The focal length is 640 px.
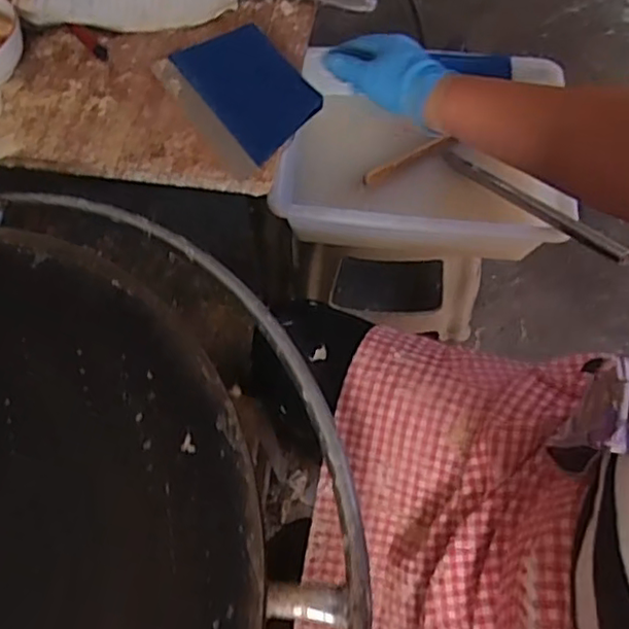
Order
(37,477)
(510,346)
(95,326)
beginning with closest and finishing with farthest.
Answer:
(37,477) → (95,326) → (510,346)

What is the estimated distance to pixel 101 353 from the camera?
1.701 feet

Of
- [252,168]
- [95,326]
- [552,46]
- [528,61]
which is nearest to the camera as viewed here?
[95,326]

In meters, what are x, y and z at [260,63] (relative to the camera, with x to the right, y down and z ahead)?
(-0.058, -0.271, 0.670)

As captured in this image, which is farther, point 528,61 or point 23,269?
point 528,61

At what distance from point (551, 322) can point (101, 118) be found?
82.4 cm

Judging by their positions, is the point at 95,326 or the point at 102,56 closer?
the point at 95,326

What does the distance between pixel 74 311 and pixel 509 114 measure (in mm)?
390

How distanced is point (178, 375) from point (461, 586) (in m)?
0.266

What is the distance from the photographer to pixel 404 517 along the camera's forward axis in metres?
0.578

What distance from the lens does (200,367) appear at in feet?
1.674

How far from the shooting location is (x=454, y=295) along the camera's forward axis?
3.388 ft

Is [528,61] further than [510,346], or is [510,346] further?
[510,346]

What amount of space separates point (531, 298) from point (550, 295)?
32mm

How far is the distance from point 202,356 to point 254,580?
16.5 cm

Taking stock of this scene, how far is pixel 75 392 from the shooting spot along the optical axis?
20.08 inches

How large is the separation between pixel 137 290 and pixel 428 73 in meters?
0.312

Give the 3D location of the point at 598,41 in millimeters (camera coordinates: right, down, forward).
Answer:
(614, -593, 1390)

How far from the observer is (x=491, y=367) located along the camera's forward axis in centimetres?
58.4

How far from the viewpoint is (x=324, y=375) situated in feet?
1.993

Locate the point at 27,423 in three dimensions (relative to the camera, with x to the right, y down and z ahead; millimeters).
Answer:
(-224, 84, 496)

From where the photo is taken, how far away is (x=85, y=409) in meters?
0.504

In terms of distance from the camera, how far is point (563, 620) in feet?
1.254
